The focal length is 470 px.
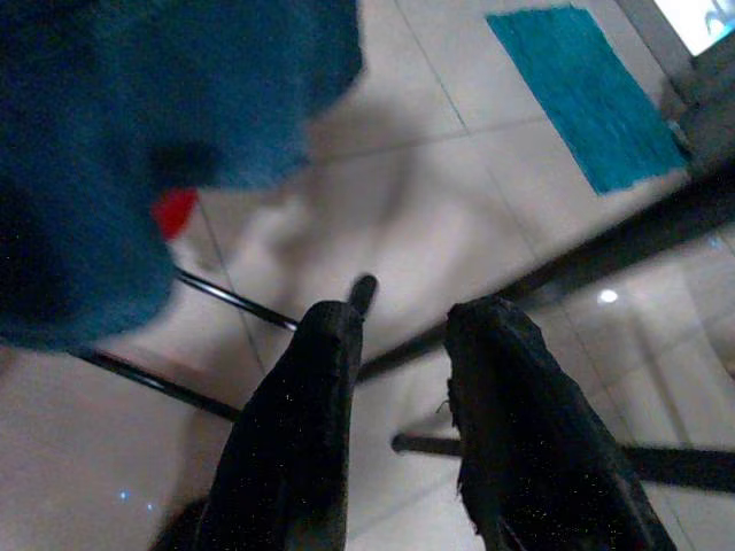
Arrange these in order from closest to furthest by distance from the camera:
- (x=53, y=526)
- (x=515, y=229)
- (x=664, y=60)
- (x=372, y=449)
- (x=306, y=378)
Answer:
(x=306, y=378) → (x=53, y=526) → (x=372, y=449) → (x=515, y=229) → (x=664, y=60)

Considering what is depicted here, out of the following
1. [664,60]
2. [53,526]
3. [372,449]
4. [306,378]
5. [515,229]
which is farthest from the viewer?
[664,60]

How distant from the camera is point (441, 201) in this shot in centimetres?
86.8

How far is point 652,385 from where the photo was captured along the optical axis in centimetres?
86.1

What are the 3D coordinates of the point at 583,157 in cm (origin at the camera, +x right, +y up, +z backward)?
(46.2, 23.8, -98.3)

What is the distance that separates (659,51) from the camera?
115.9 centimetres

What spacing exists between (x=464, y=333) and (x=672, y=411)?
3.194 ft

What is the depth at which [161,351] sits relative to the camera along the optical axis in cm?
61.3

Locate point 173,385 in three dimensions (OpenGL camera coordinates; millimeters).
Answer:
(-253, -152, -607)

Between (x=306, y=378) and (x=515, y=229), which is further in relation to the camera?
(x=515, y=229)

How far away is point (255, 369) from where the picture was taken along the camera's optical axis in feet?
2.105

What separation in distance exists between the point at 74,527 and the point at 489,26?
1.165 meters

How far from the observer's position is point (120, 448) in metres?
0.563

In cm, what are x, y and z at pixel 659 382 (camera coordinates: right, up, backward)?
(55.0, -21.3, -86.5)

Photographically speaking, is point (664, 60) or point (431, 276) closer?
point (431, 276)

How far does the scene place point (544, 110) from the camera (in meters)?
1.001

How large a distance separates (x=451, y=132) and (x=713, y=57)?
0.667 m

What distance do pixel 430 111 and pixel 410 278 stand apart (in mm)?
358

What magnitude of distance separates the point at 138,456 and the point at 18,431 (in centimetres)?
13.6

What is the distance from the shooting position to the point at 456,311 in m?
0.095

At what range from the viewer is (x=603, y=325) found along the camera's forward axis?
87.9 cm

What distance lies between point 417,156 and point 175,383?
575mm
